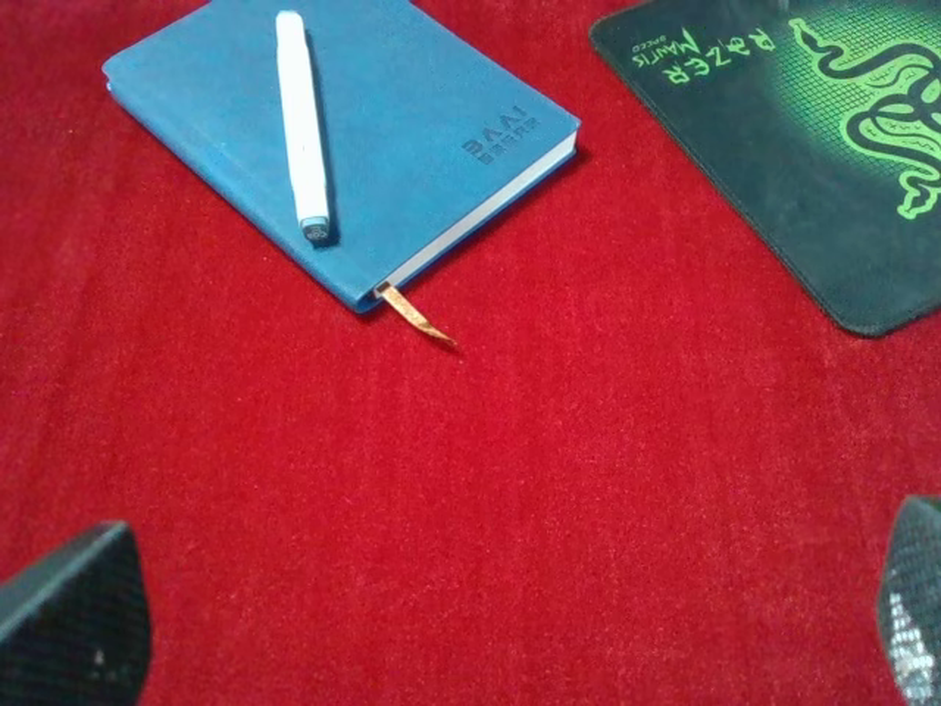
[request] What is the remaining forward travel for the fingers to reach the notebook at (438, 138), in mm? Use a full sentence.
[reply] Ignoring sideways offset, the notebook at (438, 138) is ahead of the fingertips along the tool axis by 354 millimeters.
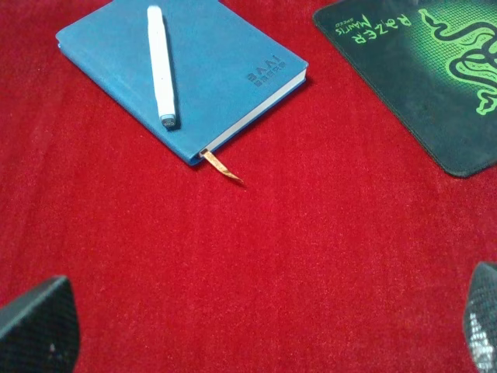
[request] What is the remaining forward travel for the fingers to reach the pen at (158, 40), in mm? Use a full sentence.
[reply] Ignoring sideways offset, the pen at (158, 40) is ahead of the fingertips along the tool axis by 378 millimeters.
